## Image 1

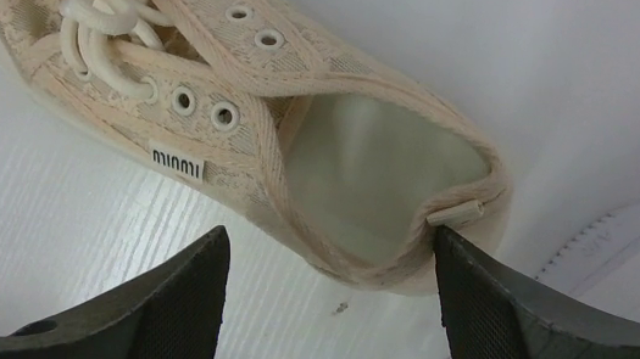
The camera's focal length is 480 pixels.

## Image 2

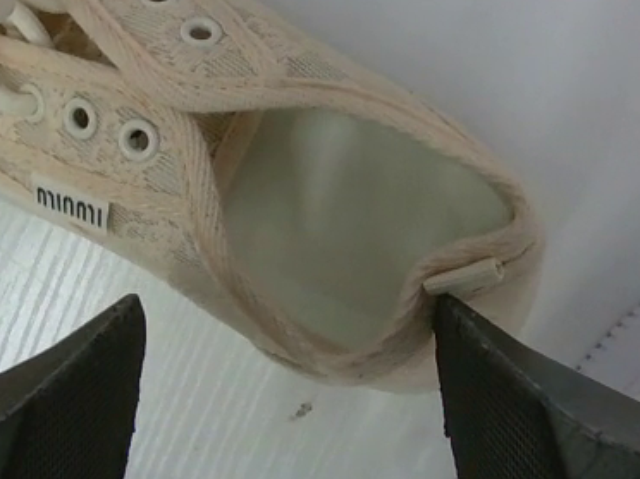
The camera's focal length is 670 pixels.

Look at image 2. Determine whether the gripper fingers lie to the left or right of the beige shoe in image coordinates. right
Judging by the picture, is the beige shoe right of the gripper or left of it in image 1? left
